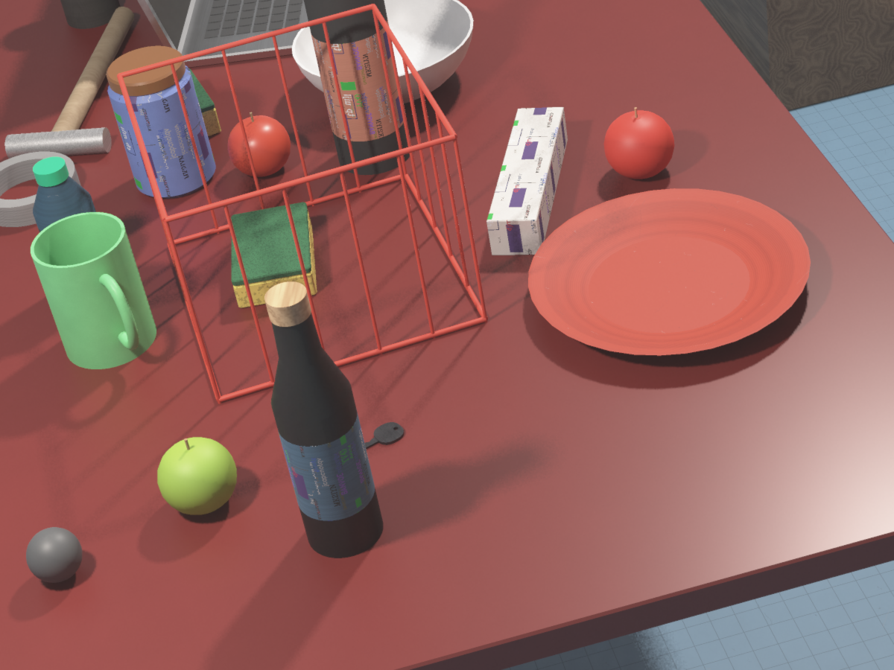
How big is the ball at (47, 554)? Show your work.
Actual size ≈ 4.2 cm
Edge pixels: (26, 554), (82, 554)
Apparent size = 82 − 26 = 56 px
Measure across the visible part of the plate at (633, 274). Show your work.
Actual size ≈ 24.5 cm
Edge pixels: (528, 283), (810, 260)
Apparent size = √((810 − 528)² + (283 − 260)²) = 283 px
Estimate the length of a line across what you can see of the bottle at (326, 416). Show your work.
Actual size ≈ 5.8 cm
Edge pixels: (278, 429), (356, 409)
Apparent size = √((356 − 278)² + (429 − 409)²) = 81 px
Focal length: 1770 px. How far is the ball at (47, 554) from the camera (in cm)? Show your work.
Depth = focal length × actual size ÷ apparent size = 1770 × 4.2 ÷ 56 = 132.8 cm
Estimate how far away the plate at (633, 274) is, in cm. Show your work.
Depth = focal length × actual size ÷ apparent size = 1770 × 24.5 ÷ 283 = 153.2 cm
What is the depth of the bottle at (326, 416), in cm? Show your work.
Depth = focal length × actual size ÷ apparent size = 1770 × 5.8 ÷ 81 = 126.7 cm
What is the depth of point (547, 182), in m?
1.663
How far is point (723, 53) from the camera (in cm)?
186.7
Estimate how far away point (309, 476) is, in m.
1.302
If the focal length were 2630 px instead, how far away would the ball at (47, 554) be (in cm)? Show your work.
Depth = focal length × actual size ÷ apparent size = 2630 × 4.2 ÷ 56 = 197.2 cm
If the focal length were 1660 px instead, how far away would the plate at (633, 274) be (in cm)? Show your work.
Depth = focal length × actual size ÷ apparent size = 1660 × 24.5 ÷ 283 = 143.7 cm
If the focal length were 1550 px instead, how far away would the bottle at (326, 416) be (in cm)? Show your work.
Depth = focal length × actual size ÷ apparent size = 1550 × 5.8 ÷ 81 = 111.0 cm
